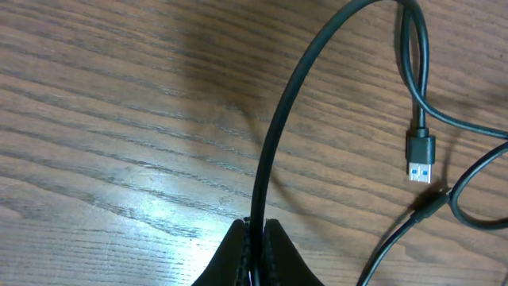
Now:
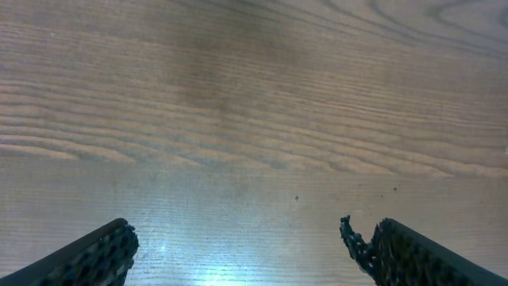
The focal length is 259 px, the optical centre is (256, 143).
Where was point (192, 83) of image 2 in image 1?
[158, 57]
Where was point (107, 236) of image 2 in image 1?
on the gripper
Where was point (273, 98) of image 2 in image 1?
[334, 113]
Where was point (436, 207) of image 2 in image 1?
out of view
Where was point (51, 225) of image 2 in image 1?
out of view
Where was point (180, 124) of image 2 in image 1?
[123, 146]
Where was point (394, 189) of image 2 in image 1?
out of view
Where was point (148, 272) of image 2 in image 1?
out of view
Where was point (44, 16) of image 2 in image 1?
out of view
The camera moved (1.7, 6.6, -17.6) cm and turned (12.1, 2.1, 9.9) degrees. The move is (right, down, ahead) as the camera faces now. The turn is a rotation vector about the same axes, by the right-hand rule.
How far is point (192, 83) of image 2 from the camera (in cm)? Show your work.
Match in image 1: (158, 57)
Lens distortion: small
With the camera's turn undone = (158, 57) rotated by (-12.1, -2.1, -9.9) degrees = (143, 132)
Shift in x = 143 - 192 = -49 px
Pixels from centre = 143 - 256 = -113 px
Depth = (focal length * move right - pixels from centre * move ahead) / shift = (259 * 1.7 - (-113) * (-17.6)) / (-49) = (440.3 - 1988.8) / (-49) = -1548.5 / (-49) = 31.6 cm
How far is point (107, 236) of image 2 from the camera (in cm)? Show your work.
Match in image 1: it moves with the camera, so can't triangulate
Estimated depth ≈ 8.2 cm
